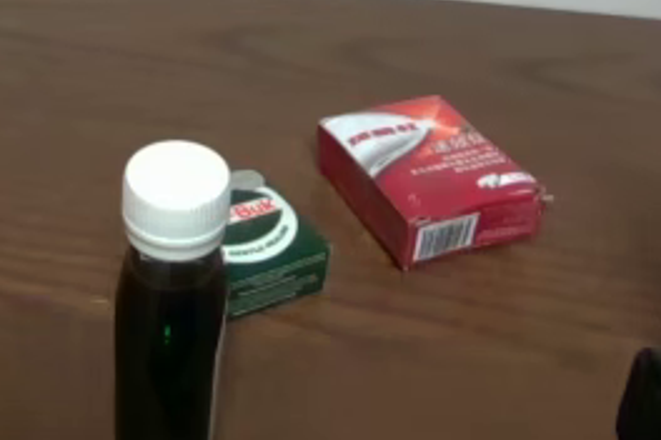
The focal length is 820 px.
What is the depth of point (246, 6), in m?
0.579
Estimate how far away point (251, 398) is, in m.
0.293
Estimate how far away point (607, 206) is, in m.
0.406
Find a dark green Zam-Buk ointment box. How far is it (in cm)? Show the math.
Pixel: (274, 246)
Edges: (271, 187), (280, 302)
Apparent span = √((280 − 271)² + (302 − 187)²) = 115 px
Actual span ≈ 4.8 cm
Distance from the camera = focal length × actual span / apparent span = 820 × 4.8 / 115 = 34.2 cm
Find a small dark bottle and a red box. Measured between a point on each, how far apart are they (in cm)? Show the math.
Small dark bottle: pixel (174, 183), depth ≈ 21.4 cm
Red box: pixel (441, 193), depth ≈ 35.1 cm
Gap in the image plane ≈ 11.0 cm
Depth gap = 35.1 − 21.4 = 13.7 cm
Straight-line distance = √(gap in the image plane² + depth gap²) = √(11.0² + 13.7²) = 17.6 cm
